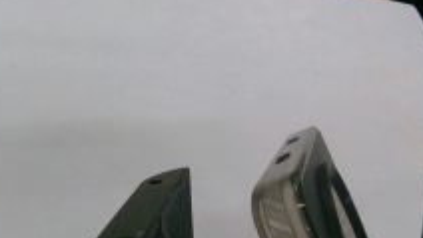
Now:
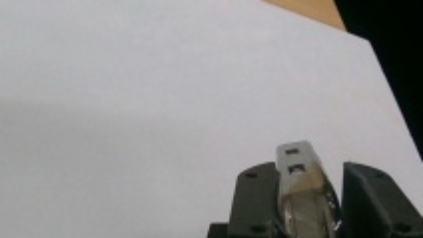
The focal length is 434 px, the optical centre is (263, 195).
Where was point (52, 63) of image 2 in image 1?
[99, 69]
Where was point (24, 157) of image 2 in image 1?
[83, 159]
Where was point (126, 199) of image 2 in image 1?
hidden
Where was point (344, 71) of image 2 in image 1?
[388, 40]
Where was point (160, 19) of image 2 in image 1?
[196, 13]
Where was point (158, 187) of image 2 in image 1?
[208, 176]
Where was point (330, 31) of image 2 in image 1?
[370, 1]
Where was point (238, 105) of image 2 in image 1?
[280, 88]
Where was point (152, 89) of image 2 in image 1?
[194, 82]
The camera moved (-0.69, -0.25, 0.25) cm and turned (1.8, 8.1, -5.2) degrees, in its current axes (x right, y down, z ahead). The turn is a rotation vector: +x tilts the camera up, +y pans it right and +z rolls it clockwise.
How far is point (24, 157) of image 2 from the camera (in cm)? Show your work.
In image 1: (83, 159)
Lens distortion: small
Without the rotation = (83, 159) rotated by (-1.8, -8.1, 5.2) degrees = (11, 150)
Parallax in x = 11 − 24 = -13 px
Pixels from centre = 11 − 263 = -252 px
Depth = (focal length × move right − pixels from centre × move ahead) / parallax = (434 × (-0.69) − (-252) × 0.25) / (-13) = (-299.46 − (-63)) / (-13) = -236.46 / (-13) = 18.2 cm
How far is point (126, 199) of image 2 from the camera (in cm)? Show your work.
In image 1: hidden, so can't triangulate
Estimated depth ≈ 20.8 cm
